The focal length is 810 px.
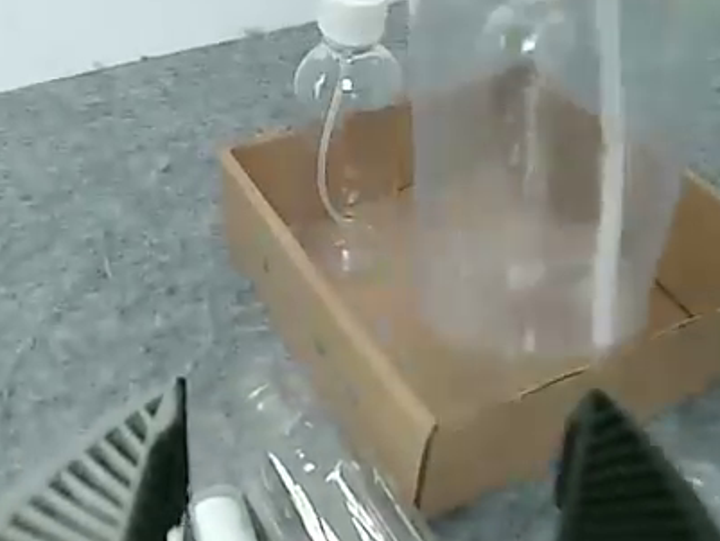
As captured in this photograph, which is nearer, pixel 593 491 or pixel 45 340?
pixel 593 491

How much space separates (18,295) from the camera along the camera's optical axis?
0.391 metres

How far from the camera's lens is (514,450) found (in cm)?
30.5

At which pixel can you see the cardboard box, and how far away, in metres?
(512, 439), 0.299 metres

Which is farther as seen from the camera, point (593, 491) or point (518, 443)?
point (518, 443)

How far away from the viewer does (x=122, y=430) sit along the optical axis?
109 mm

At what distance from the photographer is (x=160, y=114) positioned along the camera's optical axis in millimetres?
514

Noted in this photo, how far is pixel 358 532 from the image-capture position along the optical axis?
0.297 meters

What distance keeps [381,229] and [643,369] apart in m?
0.160

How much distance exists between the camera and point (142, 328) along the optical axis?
378 mm

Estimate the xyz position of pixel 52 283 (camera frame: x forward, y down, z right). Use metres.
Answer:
(0.398, 0.006, -0.156)

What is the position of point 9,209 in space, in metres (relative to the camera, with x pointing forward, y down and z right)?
(0.439, -0.034, -0.197)

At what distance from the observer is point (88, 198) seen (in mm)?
448

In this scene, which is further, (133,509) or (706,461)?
(706,461)

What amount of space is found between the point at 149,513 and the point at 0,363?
0.294 m

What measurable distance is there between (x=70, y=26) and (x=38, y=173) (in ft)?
0.450

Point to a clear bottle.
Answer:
(349, 527)

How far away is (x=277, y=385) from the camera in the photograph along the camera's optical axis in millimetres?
356

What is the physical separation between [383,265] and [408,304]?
0.090ft
